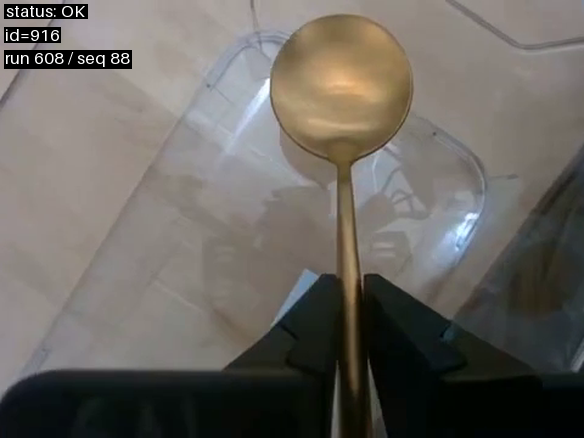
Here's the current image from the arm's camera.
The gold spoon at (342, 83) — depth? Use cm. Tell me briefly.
12.1 cm from the camera.

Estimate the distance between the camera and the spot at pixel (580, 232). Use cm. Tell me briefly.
Depth: 17.7 cm.

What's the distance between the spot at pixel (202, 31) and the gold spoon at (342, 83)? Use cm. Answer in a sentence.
I get 9.4 cm.

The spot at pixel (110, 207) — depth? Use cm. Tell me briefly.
Around 18.7 cm.

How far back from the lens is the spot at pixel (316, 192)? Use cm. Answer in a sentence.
Its depth is about 18.1 cm.

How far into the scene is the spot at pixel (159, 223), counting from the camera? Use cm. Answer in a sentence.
Its depth is about 18.5 cm.

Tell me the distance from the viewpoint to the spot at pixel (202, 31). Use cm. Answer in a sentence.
It's about 18.2 cm away.

